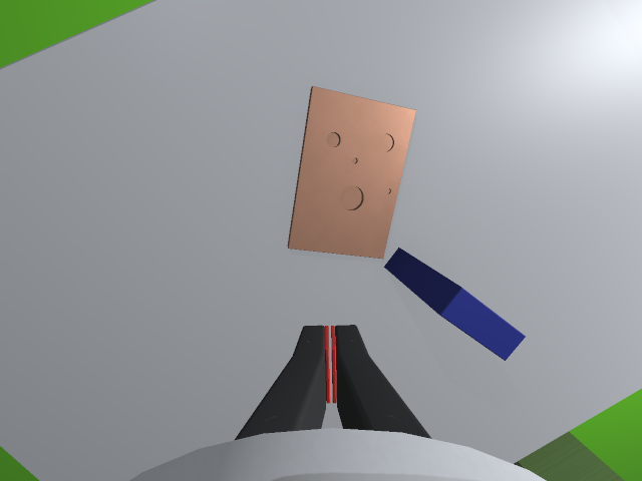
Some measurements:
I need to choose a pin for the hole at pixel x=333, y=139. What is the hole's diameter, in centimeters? 1.7
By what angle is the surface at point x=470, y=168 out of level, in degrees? 0
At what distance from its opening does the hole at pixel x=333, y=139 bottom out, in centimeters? 0.8
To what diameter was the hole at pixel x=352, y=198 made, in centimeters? 3.0
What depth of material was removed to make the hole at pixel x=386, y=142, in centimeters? 0.4
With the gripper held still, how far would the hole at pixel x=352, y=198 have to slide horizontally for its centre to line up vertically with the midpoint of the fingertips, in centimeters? 9.0
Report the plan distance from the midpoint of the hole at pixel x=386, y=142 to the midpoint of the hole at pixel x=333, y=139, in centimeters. 6.3
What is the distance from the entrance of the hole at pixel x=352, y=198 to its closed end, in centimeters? 0.8
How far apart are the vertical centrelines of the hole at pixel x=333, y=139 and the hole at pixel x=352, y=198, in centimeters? 7.1
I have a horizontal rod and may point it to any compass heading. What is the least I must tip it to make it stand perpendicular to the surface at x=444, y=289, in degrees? 0
